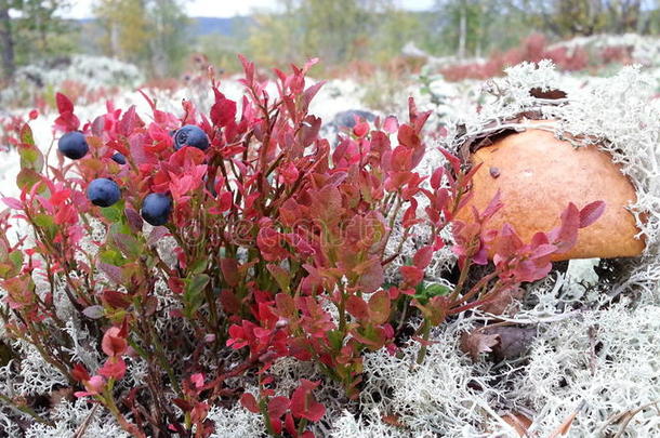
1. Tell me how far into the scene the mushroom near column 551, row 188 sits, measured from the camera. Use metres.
0.307 metres
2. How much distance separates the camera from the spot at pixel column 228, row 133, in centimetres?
28.8 centimetres
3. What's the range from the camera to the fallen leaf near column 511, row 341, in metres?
0.308 metres
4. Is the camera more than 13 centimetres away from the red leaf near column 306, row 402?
yes
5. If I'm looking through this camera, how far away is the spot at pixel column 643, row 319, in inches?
11.7 inches
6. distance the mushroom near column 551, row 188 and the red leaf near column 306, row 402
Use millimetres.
112 millimetres
